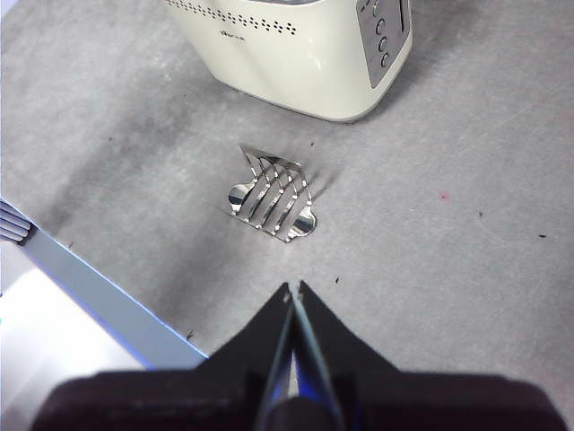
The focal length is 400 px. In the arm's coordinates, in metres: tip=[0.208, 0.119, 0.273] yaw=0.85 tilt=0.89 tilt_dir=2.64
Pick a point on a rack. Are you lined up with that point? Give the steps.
Rack: pixel (269, 193)
Where the gripper would land if lowered straight down: (368, 390)
Offset right in the image ≈ -0.096 m
Offset up in the image ≈ 0.205 m
Image right, in the arm's axes = (cos(yaw), sin(yaw)) = (cos(0.85), sin(0.85)) = (0.660, 0.751)
Image up, in the arm's axes = (-sin(yaw), cos(yaw)) = (-0.751, 0.660)
Move = offset right × image right + offset up × image up = -0.096 × (0.660, 0.751) + 0.205 × (-0.751, 0.660) = (-0.217, 0.063) m
New position = tip + move = (0.208, 0.119) + (-0.217, 0.063) = (-0.009, 0.182) m
Length of the move = √((-0.217)² + 0.063²) = 0.226 m
Lined up (within 0.02 m)? 0.226 ≥ 0.02, so no
